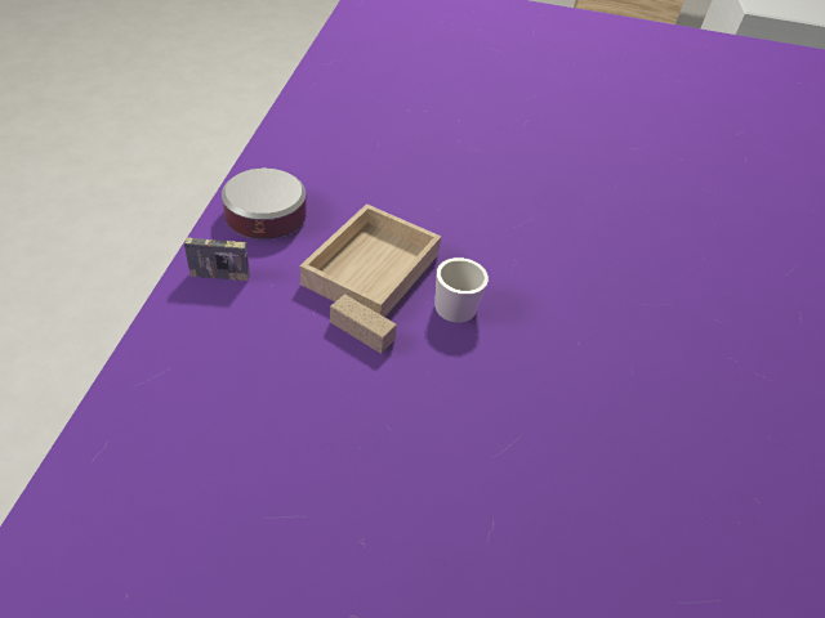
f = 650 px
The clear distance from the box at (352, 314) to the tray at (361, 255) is 0.4 cm.
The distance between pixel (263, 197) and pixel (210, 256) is 9.4 cm.
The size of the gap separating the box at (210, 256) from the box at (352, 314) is 9.4 cm.
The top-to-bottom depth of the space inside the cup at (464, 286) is 4.0 cm.
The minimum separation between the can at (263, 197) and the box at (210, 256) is 4.8 cm.
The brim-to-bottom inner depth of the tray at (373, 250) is 2.0 cm.
